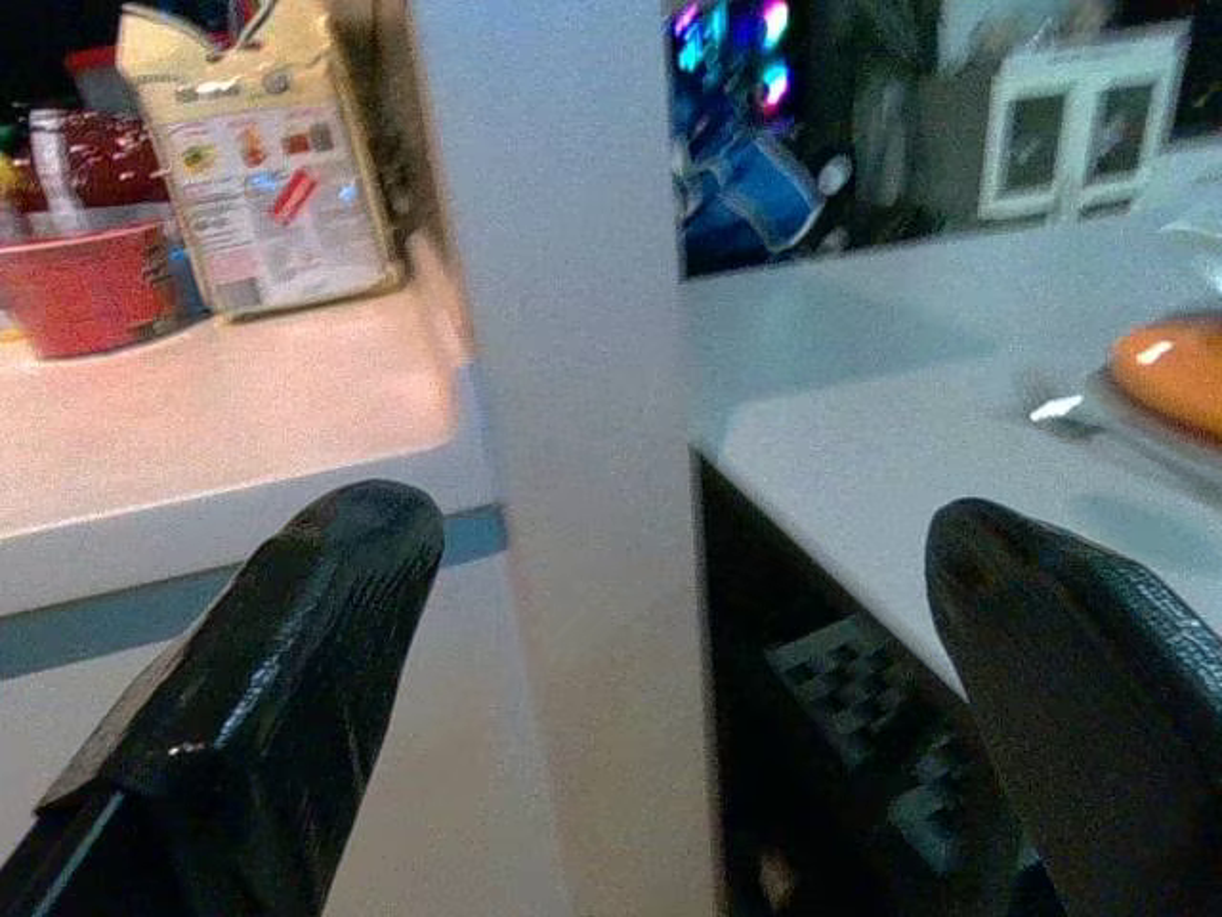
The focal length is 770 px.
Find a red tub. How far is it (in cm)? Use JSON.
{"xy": [88, 287], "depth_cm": 51.7}
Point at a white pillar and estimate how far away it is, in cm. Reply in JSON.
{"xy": [556, 384], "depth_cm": 32.8}
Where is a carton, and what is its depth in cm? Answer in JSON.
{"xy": [247, 172], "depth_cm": 53.8}
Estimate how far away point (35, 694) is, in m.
0.325
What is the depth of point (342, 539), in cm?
7.7
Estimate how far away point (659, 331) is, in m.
0.331
